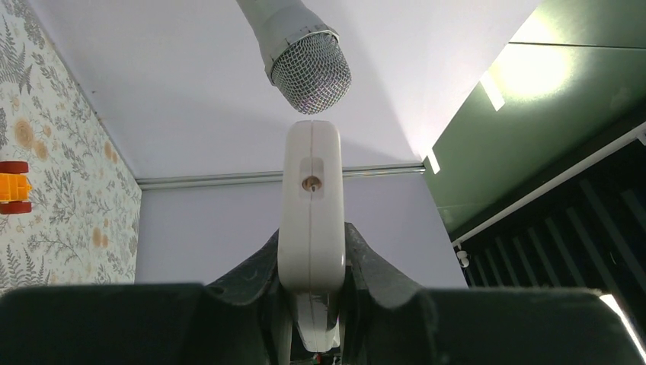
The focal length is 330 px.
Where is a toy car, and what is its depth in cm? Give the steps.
Location: (14, 185)
Edge pixels: (15, 161), (15, 213)
Apparent size = 213 − 161 = 52 px
Actual size ≈ 6.0 cm
Distance = focal length × actual size ÷ apparent size = 330 × 6.0 ÷ 52 = 38.1 cm
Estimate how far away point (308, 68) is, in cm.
18.2
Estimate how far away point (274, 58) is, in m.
0.184
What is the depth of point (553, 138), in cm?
200.6
